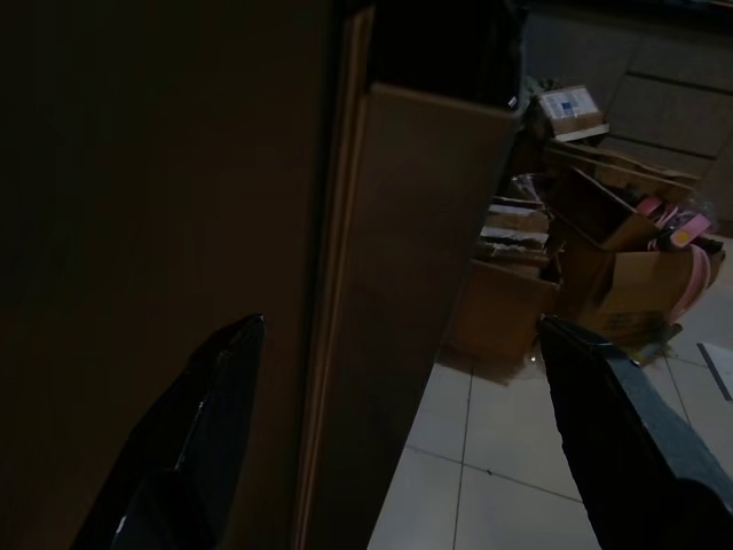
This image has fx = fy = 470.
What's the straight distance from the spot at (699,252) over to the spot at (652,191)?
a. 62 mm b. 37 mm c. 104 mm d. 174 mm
d
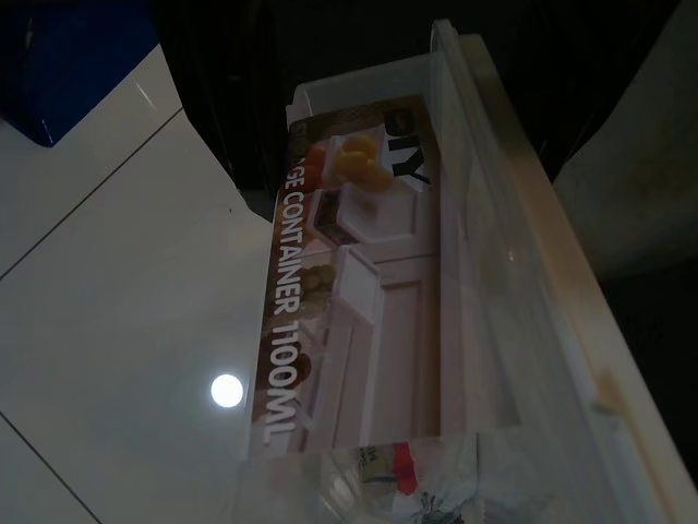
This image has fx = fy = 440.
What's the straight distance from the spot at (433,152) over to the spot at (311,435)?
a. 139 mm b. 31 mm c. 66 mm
c
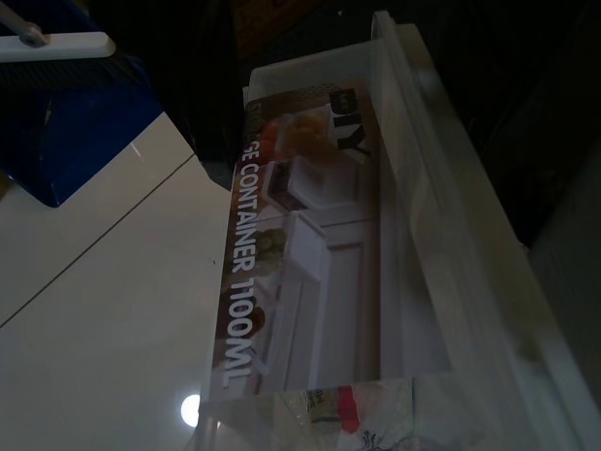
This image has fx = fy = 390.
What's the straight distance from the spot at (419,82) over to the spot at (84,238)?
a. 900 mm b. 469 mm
b
